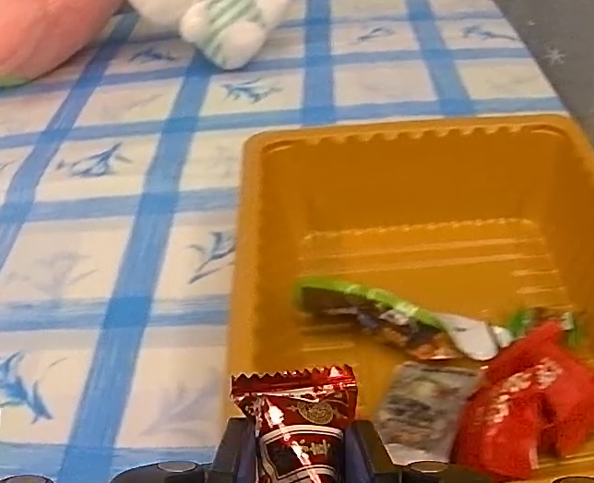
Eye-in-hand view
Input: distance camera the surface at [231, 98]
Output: Roughly 61.6 centimetres from the viewpoint.
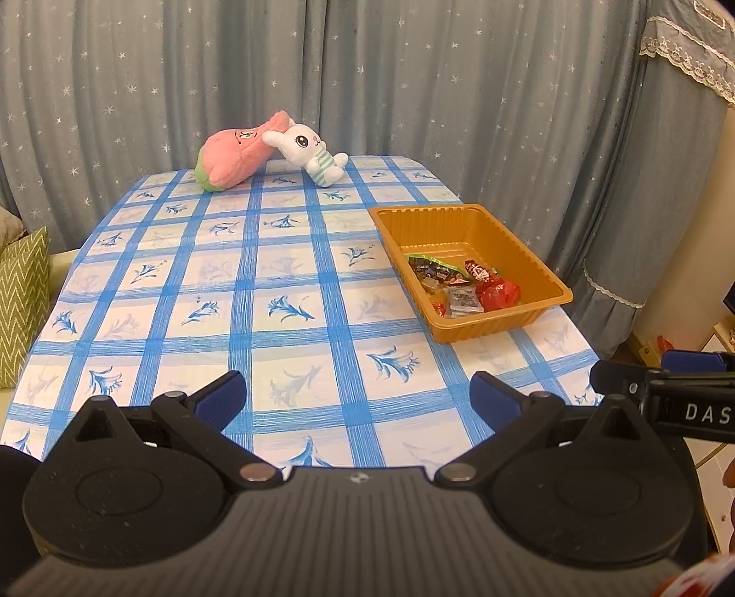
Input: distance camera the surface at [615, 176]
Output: Roughly 105.0 centimetres from the viewpoint.
